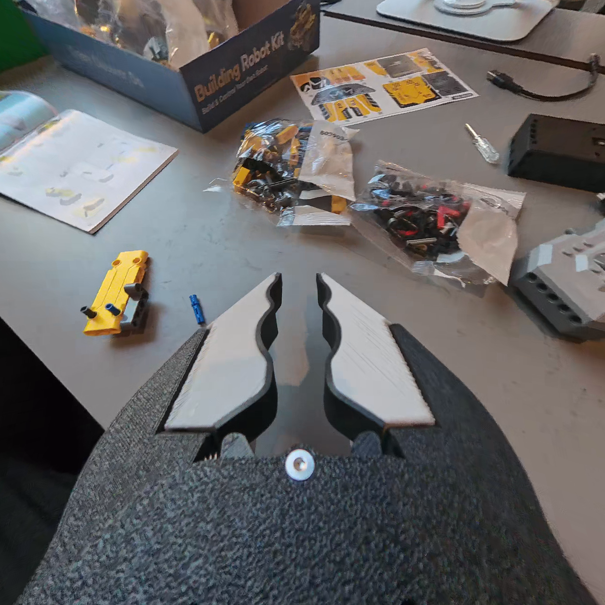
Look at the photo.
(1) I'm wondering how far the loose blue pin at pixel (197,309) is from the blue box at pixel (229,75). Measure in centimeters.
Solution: about 26.3 cm
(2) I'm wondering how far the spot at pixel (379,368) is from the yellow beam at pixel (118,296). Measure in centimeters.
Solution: about 18.8 cm
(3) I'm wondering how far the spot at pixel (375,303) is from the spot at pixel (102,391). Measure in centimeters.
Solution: about 19.3 cm
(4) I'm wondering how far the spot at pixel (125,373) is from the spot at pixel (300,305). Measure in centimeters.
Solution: about 12.6 cm
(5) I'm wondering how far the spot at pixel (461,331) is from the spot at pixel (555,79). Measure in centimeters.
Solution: about 36.3 cm
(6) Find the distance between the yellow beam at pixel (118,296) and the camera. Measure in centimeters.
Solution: about 18.1 cm
